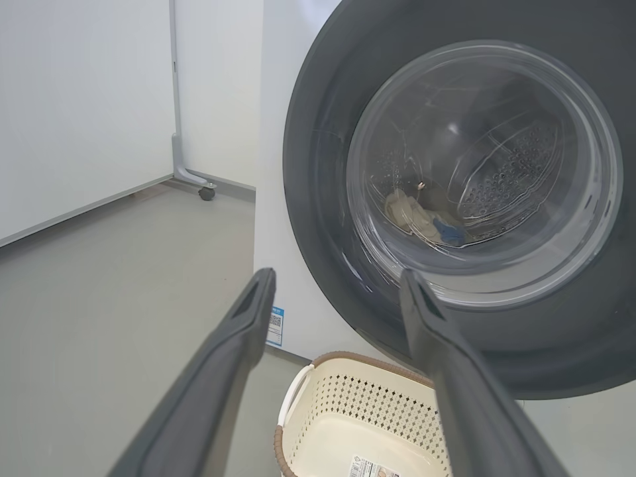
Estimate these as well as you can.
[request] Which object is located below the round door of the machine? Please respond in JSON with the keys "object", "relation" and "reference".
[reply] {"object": "cream perforated basket", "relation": "below", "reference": "round machine door"}
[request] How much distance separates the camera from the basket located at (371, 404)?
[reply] 57.8 cm
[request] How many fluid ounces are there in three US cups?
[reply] There are 24 US fluid ounces in three US cups.
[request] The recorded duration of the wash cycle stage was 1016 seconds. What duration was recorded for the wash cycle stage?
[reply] The recorded duration was 1016 seconds.
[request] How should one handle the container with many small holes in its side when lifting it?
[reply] It should be grasped securely by its rim or handle and kept level so that nothing falls out.
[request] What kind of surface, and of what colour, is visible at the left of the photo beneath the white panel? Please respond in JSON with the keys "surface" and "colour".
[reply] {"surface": "floor", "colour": "grey"}
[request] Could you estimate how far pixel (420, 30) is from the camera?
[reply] 35.3 cm
